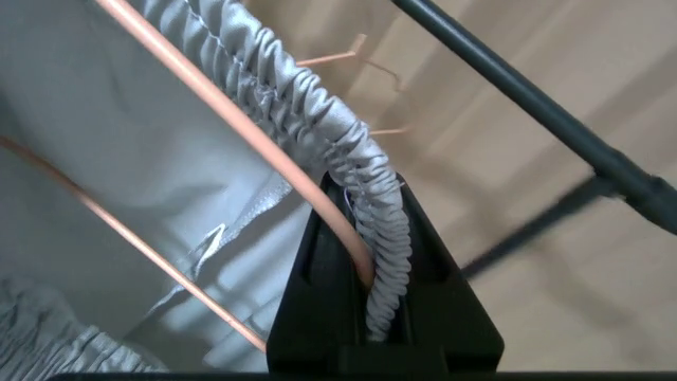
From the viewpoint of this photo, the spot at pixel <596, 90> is 39.5 centimeters away.
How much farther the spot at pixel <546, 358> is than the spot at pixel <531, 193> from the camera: 15.7 centimeters.
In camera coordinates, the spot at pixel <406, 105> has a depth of 51.9 centimeters.
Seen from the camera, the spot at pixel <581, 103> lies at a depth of 41.2 centimeters.
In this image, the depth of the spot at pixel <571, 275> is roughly 55.3 centimeters.
